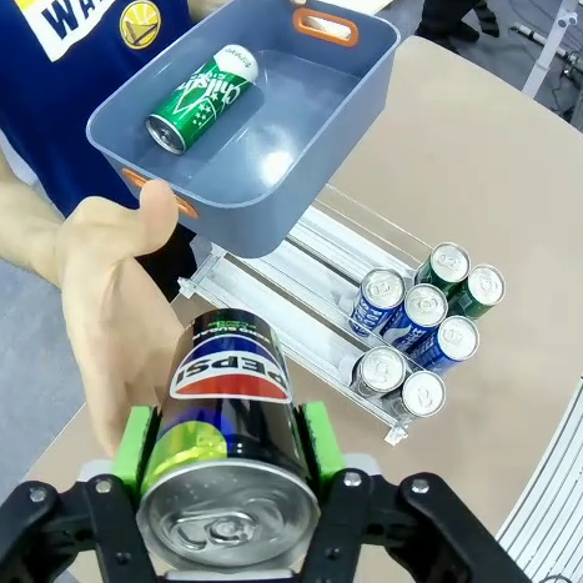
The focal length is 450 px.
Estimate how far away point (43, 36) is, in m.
0.408
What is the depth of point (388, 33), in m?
0.383
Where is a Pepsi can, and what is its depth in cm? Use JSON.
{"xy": [421, 313], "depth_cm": 47.8}
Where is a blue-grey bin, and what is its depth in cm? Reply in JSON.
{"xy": [249, 177], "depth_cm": 43.9}
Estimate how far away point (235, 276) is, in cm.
66.7
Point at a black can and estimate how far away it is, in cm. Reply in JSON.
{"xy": [230, 502], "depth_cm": 10.2}
